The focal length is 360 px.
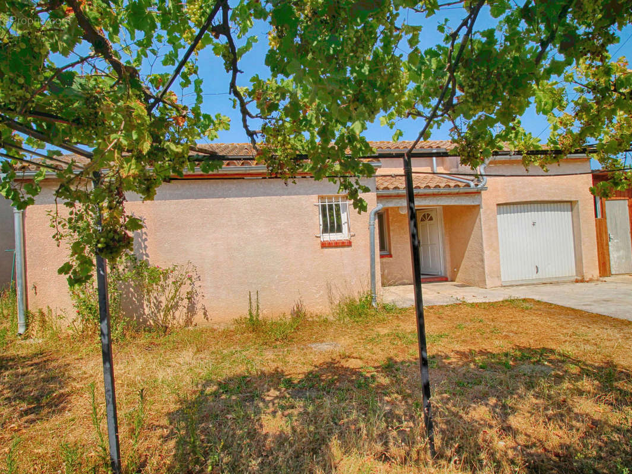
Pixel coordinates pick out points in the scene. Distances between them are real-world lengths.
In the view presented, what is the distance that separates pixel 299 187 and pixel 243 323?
2703 millimetres

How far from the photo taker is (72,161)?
1.86 meters

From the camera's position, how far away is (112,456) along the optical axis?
2.47 metres

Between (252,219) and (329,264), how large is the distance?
1.68m

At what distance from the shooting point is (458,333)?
5571mm

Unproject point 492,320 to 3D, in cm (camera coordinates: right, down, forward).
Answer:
(310, 146, 626)

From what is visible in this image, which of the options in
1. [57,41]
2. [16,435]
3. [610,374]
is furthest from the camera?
[610,374]

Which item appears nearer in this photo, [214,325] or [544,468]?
[544,468]

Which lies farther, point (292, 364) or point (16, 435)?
point (292, 364)

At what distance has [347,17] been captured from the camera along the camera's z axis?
1556 millimetres

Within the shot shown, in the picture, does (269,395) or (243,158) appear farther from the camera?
(269,395)

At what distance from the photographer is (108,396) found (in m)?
2.49

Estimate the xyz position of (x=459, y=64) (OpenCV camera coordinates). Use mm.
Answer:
(746, -897, 1861)

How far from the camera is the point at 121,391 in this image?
3.87m

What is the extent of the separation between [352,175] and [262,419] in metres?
2.29

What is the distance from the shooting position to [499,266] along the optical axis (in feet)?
30.2

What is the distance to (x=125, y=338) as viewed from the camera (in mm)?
5771

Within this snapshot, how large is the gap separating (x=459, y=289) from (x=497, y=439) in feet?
22.3

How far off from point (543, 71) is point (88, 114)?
7.68ft

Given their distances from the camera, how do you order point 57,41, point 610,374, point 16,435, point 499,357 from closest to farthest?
point 57,41
point 16,435
point 610,374
point 499,357

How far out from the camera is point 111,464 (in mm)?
2520

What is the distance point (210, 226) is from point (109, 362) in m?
4.33

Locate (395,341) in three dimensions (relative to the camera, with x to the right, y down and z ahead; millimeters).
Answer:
(1176, 1544, 5306)
